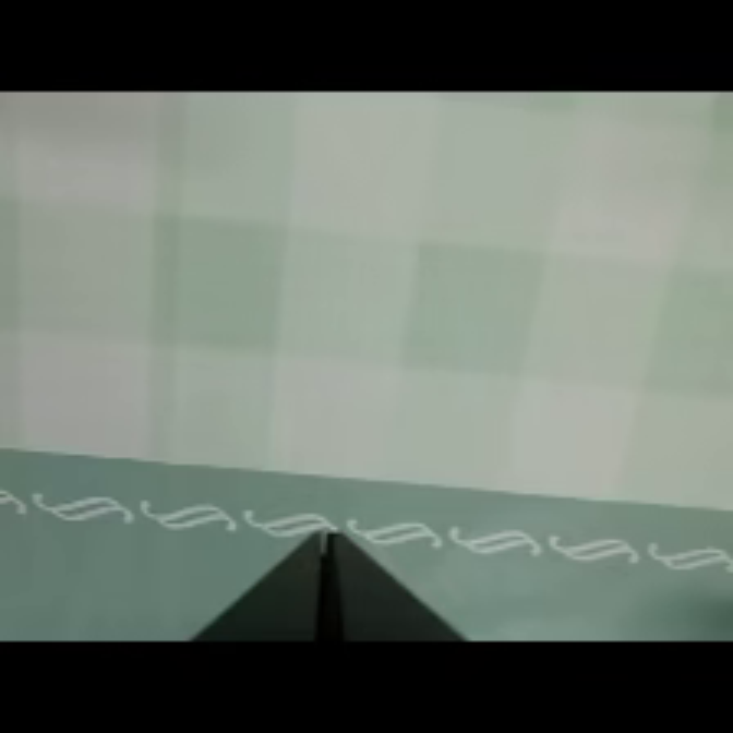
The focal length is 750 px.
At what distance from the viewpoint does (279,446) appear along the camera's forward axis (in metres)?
0.26

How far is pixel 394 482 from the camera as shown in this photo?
268mm

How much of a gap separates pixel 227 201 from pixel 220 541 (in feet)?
0.39

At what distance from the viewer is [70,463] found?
0.26 meters

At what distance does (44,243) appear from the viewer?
237 millimetres

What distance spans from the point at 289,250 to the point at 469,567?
0.441ft

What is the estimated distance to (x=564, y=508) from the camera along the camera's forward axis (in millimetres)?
274

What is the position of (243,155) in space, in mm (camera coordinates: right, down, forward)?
(-23, -77, 230)

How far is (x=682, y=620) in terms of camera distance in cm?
29.0

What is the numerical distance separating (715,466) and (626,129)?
0.404ft

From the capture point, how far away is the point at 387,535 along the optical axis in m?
0.28

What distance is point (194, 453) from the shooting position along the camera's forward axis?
0.858 feet

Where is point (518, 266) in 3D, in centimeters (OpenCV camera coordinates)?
(6.5, -4.6, 24.5)

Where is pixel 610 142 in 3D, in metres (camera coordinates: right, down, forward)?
(0.090, -0.082, 0.233)

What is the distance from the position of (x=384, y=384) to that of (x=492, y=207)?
67 millimetres

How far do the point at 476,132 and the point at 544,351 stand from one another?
75mm

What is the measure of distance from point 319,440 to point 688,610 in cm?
15.9

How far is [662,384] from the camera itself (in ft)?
0.85
